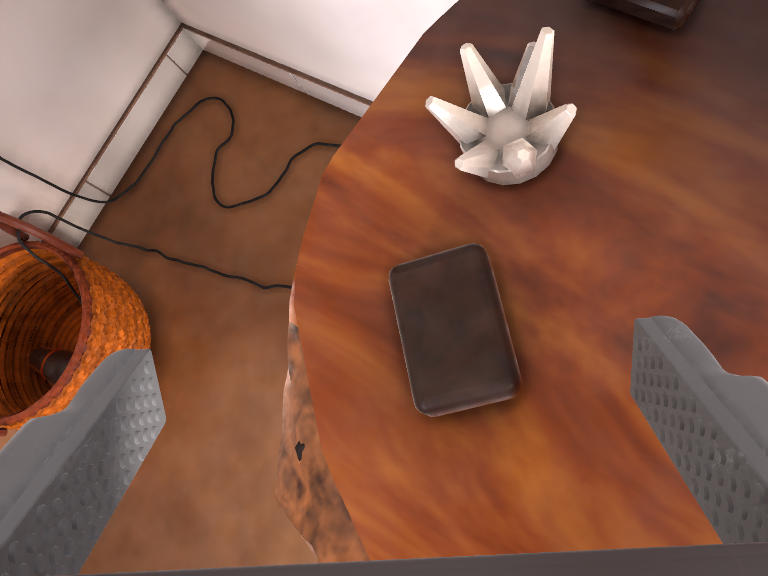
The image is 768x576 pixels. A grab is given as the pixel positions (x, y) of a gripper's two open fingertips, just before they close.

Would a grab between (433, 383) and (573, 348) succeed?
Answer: No

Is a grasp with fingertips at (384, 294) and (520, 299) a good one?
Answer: Yes

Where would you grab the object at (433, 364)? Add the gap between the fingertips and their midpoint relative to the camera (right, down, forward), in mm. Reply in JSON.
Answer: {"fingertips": [[392, 351], [526, 315]], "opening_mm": 82, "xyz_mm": [43, 27, 404]}

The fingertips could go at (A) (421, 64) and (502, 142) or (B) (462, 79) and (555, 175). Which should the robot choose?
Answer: B

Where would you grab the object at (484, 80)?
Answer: [[452, 90], [567, 158]]

